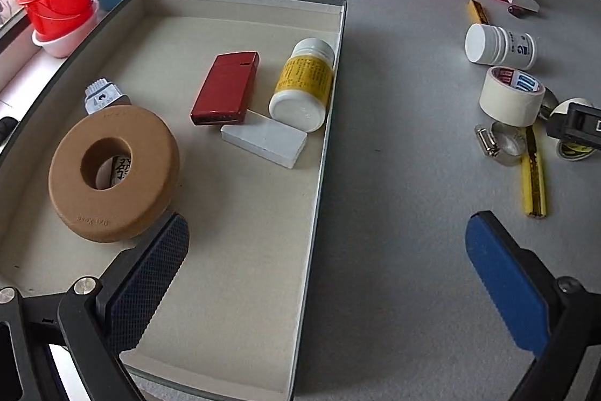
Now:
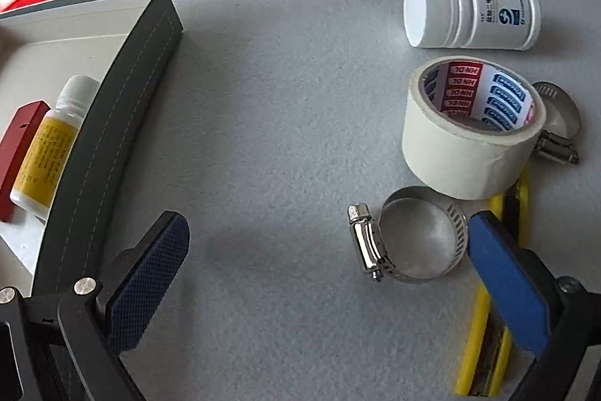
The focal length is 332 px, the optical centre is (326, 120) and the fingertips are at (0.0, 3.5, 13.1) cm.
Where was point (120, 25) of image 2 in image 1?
[299, 21]
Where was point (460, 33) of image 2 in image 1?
[498, 56]
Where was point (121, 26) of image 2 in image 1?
[299, 22]
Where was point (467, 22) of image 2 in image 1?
[502, 51]
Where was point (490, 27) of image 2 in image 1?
[513, 54]
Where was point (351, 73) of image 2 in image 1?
[444, 70]
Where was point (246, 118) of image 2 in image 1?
[397, 87]
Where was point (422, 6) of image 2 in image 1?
[482, 40]
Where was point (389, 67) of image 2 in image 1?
[462, 70]
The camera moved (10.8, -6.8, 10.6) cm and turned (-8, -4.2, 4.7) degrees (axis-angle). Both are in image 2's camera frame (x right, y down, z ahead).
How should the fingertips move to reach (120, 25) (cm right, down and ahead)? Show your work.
Same point in image 1: (299, 21)
Lens distortion: too large to triangulate
Estimated depth: about 16.6 cm
Right of the camera: about -12.4 cm
Down from the camera: about -5.7 cm
From the fingertips = (right, down, depth) - fingertips = (-12.4, -5.7, 16.6) - (0.0, 3.5, 13.1) = (-12.4, -9.2, 3.5) cm
Between the fingers? no
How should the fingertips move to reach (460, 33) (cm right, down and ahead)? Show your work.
Same point in image 1: (498, 56)
Lens distortion: too large to triangulate
Estimated depth: about 14.4 cm
Right of the camera: about 6.3 cm
Down from the camera: about -4.1 cm
From the fingertips = (right, down, depth) - fingertips = (6.3, -4.1, 14.4) - (0.0, 3.5, 13.1) = (6.3, -7.6, 1.3) cm
Between the fingers? no
